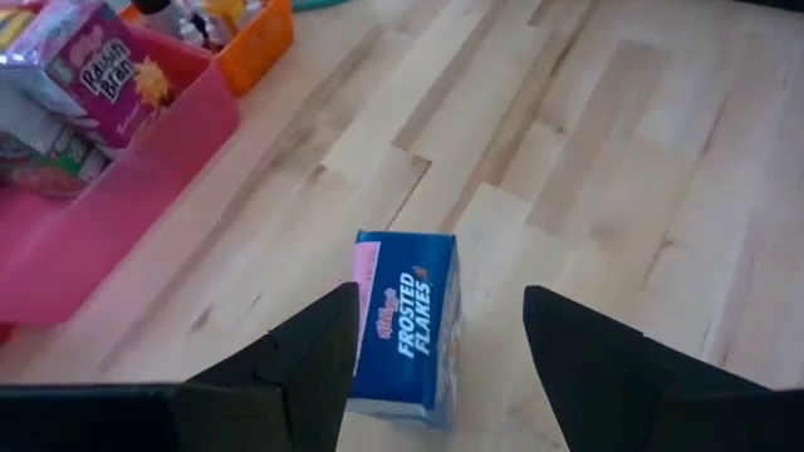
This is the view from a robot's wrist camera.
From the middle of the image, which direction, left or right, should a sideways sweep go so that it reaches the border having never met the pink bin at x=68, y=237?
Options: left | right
right

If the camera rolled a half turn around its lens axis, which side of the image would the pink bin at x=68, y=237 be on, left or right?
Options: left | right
right

